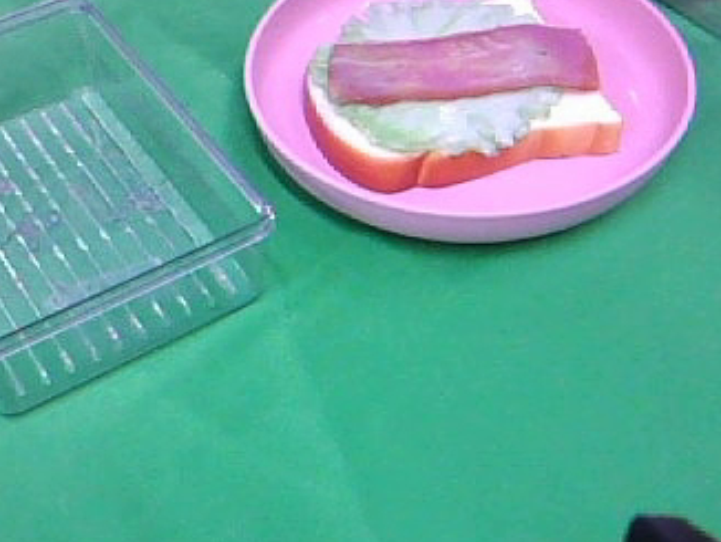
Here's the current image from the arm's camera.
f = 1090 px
Suppose the pink plate at (529, 200) gets nudged to the left in the picture; would it end up more centred? yes
Would you be wrong to say the pink plate at (529, 200) is in neither the centre nor the right of the picture? yes
A person stands in front of the camera, facing it. Which of their hands, left or right, is nearer to the reddish bacon strip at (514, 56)? left
A crop window starts centred on the image; to bring it closer to the reddish bacon strip, should it slide right or left? right
